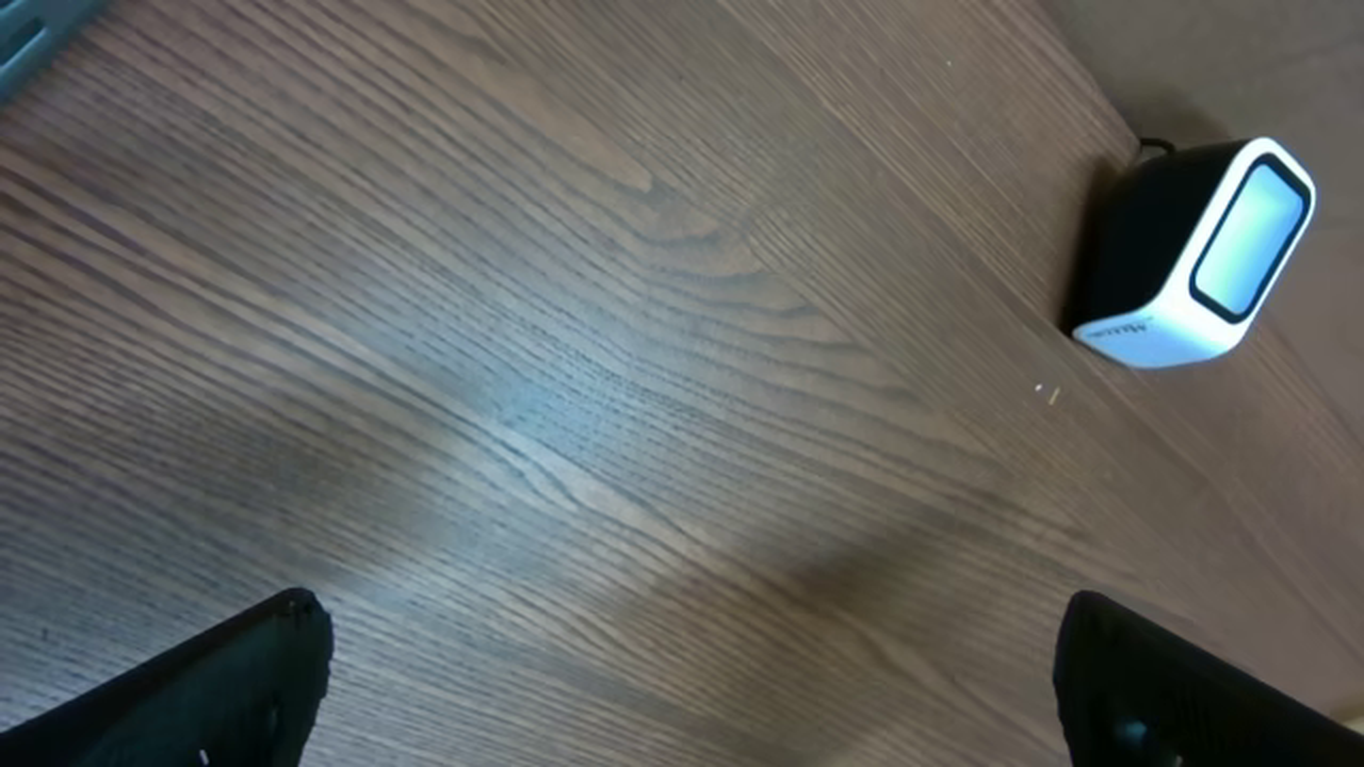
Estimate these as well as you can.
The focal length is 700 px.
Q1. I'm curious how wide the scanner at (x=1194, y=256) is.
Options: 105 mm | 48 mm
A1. 105 mm

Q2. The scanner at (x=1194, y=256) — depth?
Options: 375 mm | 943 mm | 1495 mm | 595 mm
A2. 375 mm

